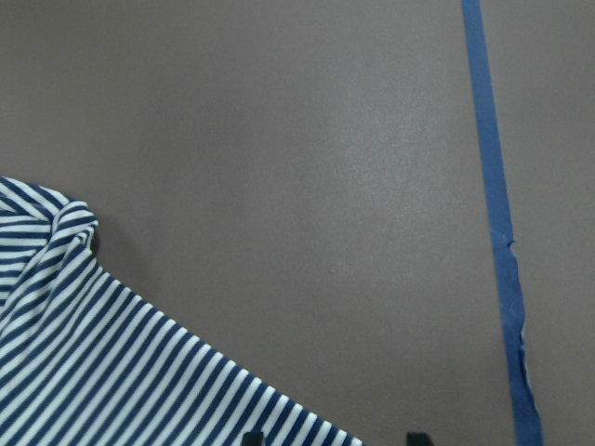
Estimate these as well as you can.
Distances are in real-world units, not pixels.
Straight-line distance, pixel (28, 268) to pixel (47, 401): 6 cm.
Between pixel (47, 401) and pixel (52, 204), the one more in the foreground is pixel (47, 401).
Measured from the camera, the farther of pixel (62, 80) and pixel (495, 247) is pixel (62, 80).
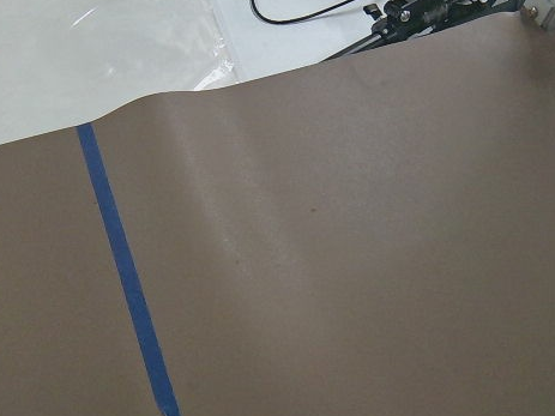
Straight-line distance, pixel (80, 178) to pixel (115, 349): 12 cm.
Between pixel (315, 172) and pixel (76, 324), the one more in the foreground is pixel (76, 324).
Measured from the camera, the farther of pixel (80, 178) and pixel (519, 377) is pixel (80, 178).
